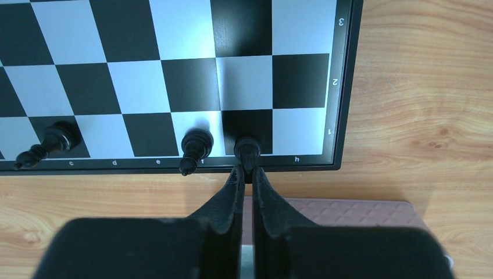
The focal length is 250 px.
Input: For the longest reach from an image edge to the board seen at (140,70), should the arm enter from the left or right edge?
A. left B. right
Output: B
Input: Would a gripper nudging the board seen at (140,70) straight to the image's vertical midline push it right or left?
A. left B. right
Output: B
